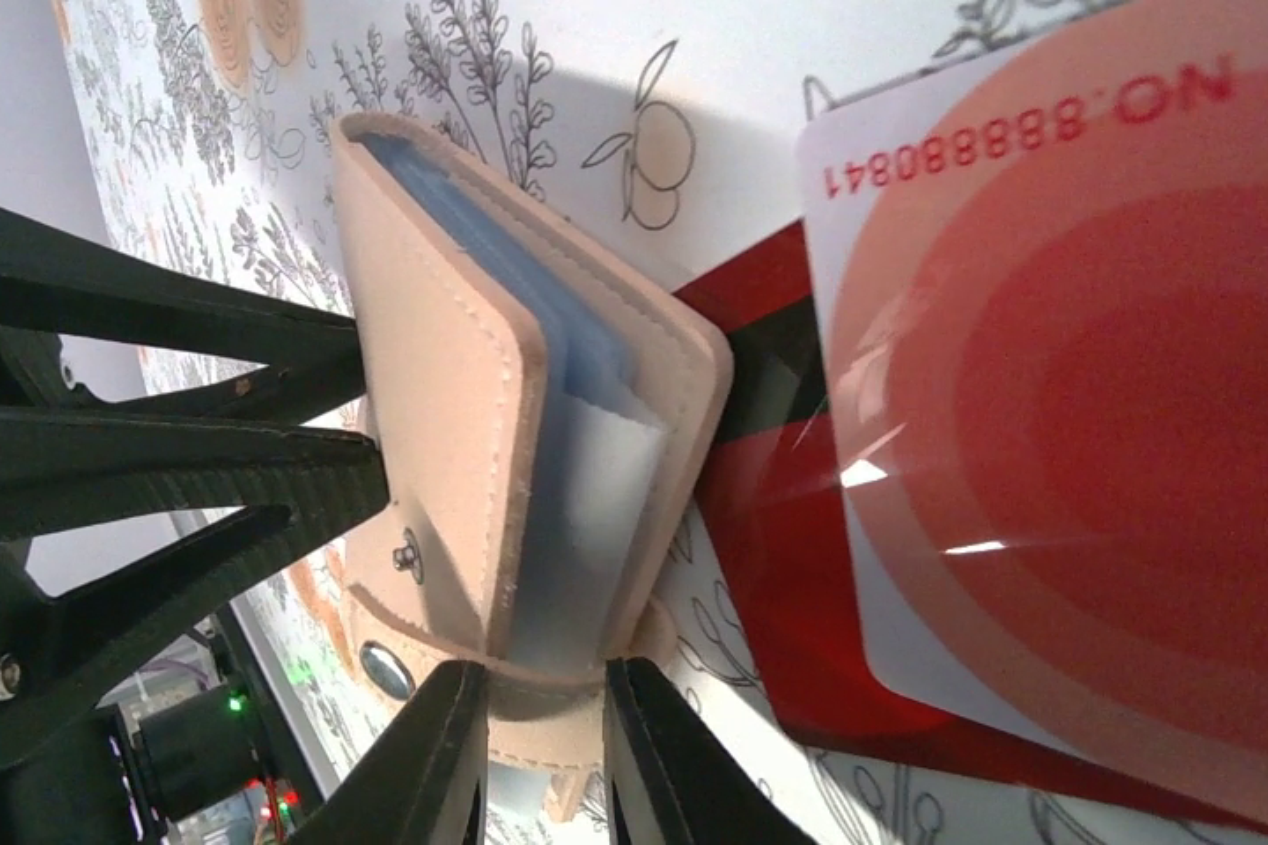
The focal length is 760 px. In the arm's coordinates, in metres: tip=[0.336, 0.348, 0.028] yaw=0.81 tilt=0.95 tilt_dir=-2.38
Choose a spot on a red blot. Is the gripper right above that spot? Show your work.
Red blot: pixel (1061, 458)
Going straight down, the gripper lands at: (555, 698)
Offset right in the image: about 0.041 m
Offset up in the image: about 0.044 m
Image right, in the arm's axes = (cos(yaw), sin(yaw)) = (cos(0.81), sin(0.81)) = (0.689, 0.724)
Image up, in the arm's axes = (-sin(yaw), cos(yaw)) = (-0.724, 0.689)
Move = offset right * image right + offset up * image up = 0.041 * (0.689, 0.724) + 0.044 * (-0.724, 0.689) = (-0.004, 0.060) m
Target = tip + move = (0.336, 0.348) + (-0.004, 0.060) = (0.332, 0.408) m
Distance to move = sqrt((-0.004)^2 + 0.060^2) = 0.060 m
Lined up (within 0.02 m)? 0.060 >= 0.02, so no
